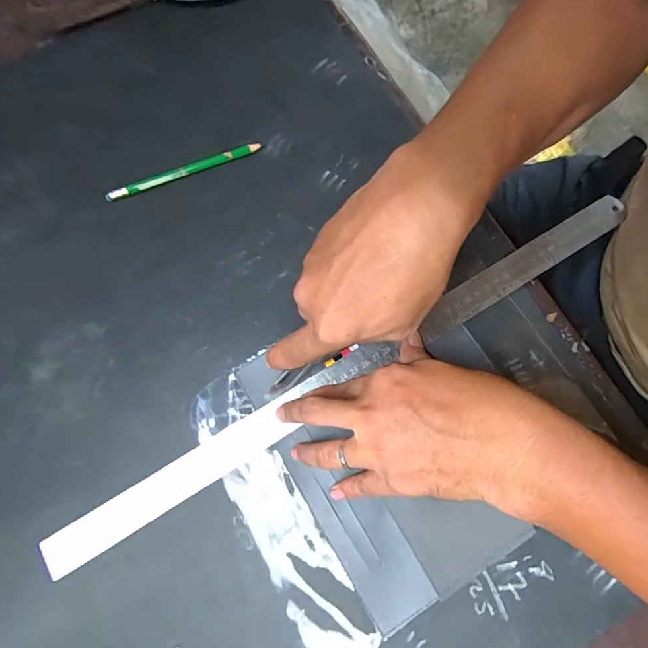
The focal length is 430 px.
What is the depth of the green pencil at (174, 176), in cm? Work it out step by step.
Edges: (105, 199), (261, 145)
Real size parallel to the image plane ≈ 14.6 cm
Size in the image = √((261 - 105)² + (199 - 145)²) = 165 px
Distance = focal length · real size / size in the image = 430 · 14.6 / 165 = 38.0 cm
